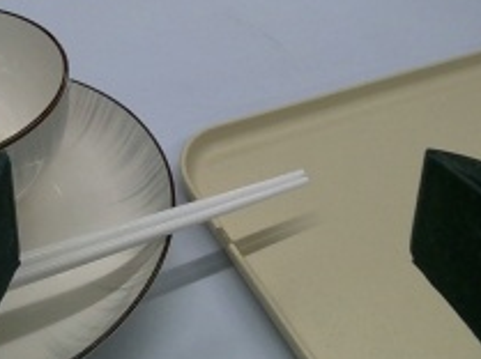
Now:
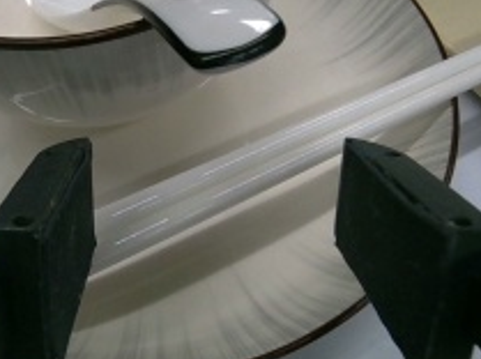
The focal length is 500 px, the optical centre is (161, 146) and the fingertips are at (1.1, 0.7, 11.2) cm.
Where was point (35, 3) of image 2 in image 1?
out of view
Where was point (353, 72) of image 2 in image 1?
[129, 211]
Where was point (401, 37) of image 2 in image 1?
[157, 189]
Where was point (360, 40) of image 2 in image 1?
[137, 188]
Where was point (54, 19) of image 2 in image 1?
out of view
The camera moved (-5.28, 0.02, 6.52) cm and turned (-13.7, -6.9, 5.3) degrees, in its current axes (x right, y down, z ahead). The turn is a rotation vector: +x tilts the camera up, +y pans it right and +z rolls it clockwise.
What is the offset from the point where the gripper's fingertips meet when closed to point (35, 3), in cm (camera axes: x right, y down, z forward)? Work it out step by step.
In image 1: out of view, so can't triangulate
Depth: about 16.8 cm
Right of the camera = (x - centre x) * depth / focal length = (35 - 161) * 16.8 / 500 = -4.2 cm
Down from the camera = (y - centre y) * depth / focal length = (3 - 146) * 16.8 / 500 = -4.8 cm
Offset = (right, down, depth) - fingertips = (-4.2, -4.8, 16.8) - (1.1, 0.7, 11.2) = (-5.3, -5.5, 5.6) cm
Between the fingers? no
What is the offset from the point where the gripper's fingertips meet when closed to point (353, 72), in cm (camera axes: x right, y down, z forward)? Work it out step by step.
In image 1: (129, 211)
Lens distortion: small
Without the rotation = (129, 211) rotated by (13.7, 6.9, -5.3) degrees = (190, 91)
Shift in x = 190 - 353 = -163 px
Pixels from centre = 190 - 161 = 29 px
Depth = (focal length * move right - pixels from centre * move ahead) / shift = (500 * (-5.28) - 29 * 6.52) / (-163) = (-2640 - 189.08) / (-163) = -2829.08 / (-163) = 17.4 cm
Right of the camera = (x - centre x) * depth / focal length = (353 - 161) * 17.4 / 500 = 6.7 cm
Down from the camera = (y - centre y) * depth / focal length = (72 - 146) * 17.4 / 500 = -2.6 cm
Offset = (right, down, depth) - fingertips = (6.7, -2.6, 17.4) - (1.1, 0.7, 11.2) = (5.6, -3.3, 6.2) cm
Between the fingers? no
